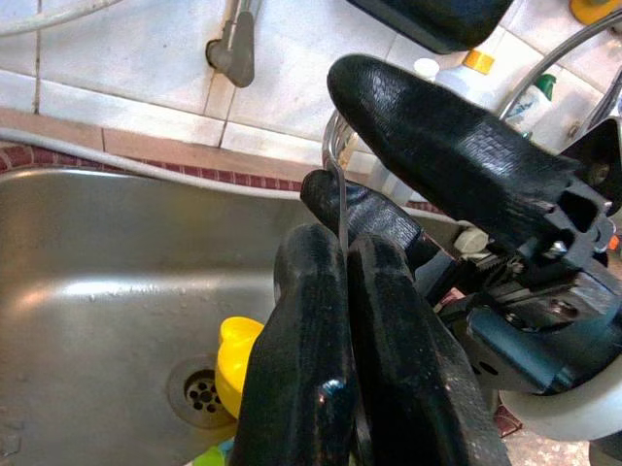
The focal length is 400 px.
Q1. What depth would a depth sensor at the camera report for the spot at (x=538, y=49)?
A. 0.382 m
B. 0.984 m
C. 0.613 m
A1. C. 0.613 m

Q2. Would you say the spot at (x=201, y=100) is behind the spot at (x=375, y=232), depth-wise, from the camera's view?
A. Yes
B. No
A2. A. Yes

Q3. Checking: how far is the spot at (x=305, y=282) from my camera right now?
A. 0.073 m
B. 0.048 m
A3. A. 0.073 m

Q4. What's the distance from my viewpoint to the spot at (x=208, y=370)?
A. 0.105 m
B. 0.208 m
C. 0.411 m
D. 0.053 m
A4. C. 0.411 m

